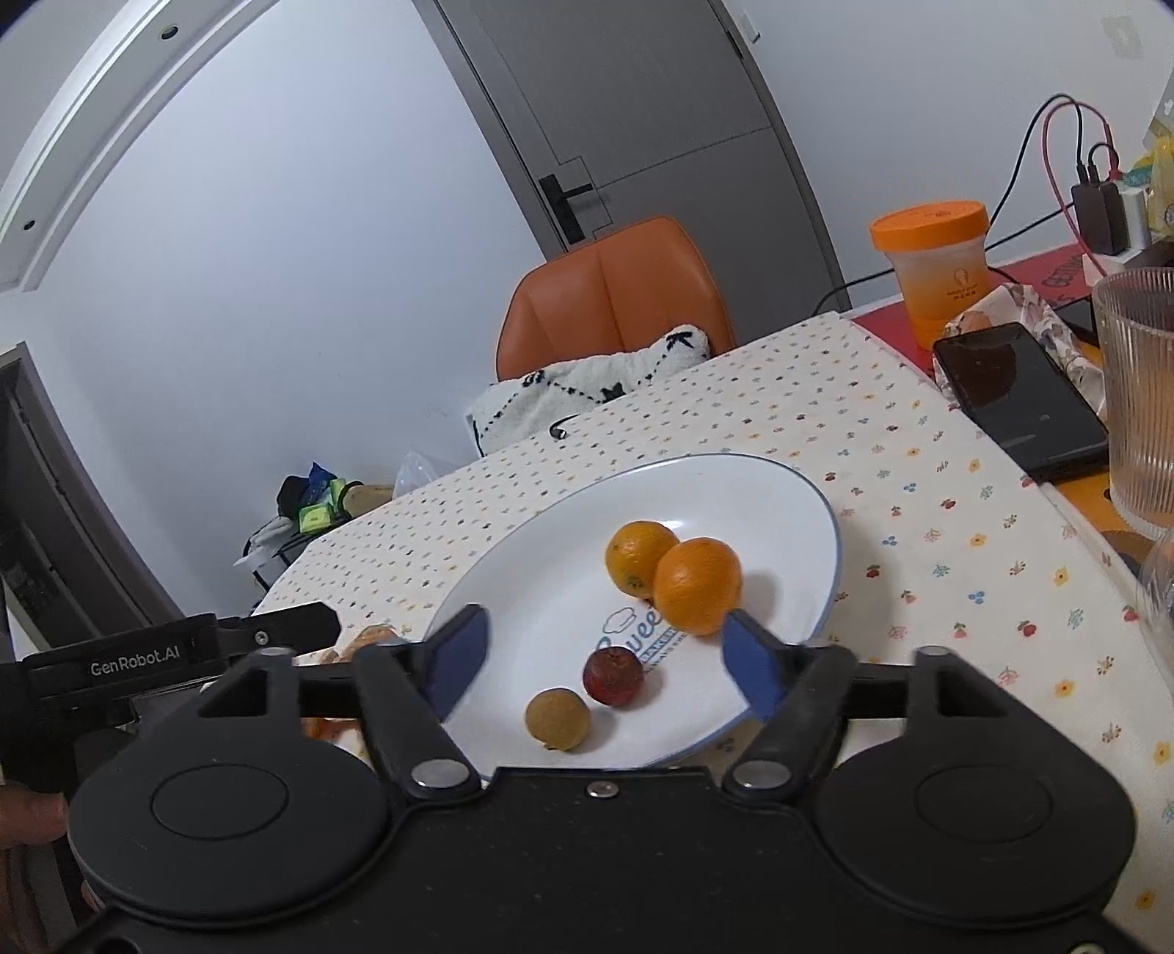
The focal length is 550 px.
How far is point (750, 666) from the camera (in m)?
0.11
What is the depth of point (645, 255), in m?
0.90
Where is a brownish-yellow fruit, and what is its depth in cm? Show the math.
Position in the image: (633, 555)
Edges: (620, 589), (654, 521)
Apparent span = √((654 − 620)² + (589 − 521)²) = 76 px
Physical span ≈ 3.6 cm
Distance = focal length × physical span ÷ apparent span = 550 × 3.6 ÷ 76 = 26.1 cm
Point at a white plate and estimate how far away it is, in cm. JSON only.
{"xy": [548, 594], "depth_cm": 30.1}
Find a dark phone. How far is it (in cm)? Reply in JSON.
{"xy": [1009, 385], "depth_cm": 25.2}
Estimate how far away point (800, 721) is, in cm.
6.8
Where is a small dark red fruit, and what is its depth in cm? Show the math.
Position in the image: (613, 674)
Edges: (582, 676), (643, 676)
Apparent span = 643 − 582 = 61 px
Physical span ≈ 2.4 cm
Distance = focal length × physical span ÷ apparent span = 550 × 2.4 ÷ 61 = 21.6 cm
